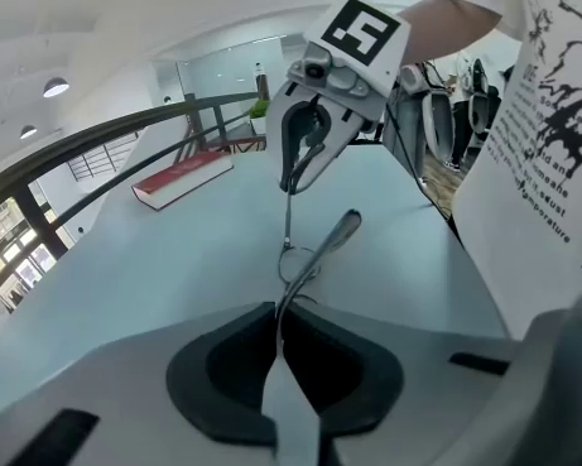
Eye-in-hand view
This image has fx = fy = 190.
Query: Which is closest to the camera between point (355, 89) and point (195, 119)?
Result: Point (355, 89).
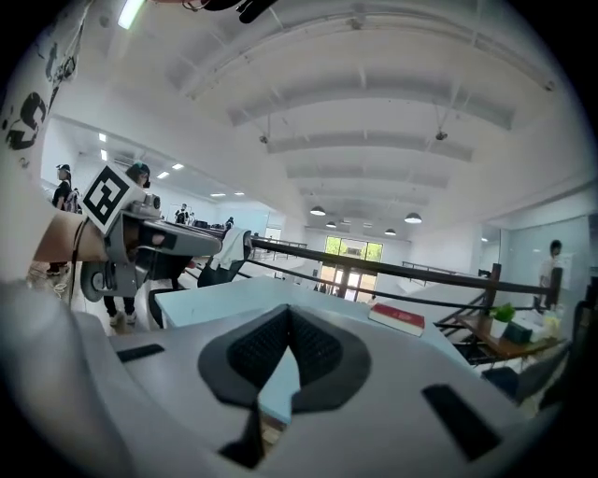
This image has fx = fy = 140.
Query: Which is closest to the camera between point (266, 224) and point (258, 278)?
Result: Point (258, 278).
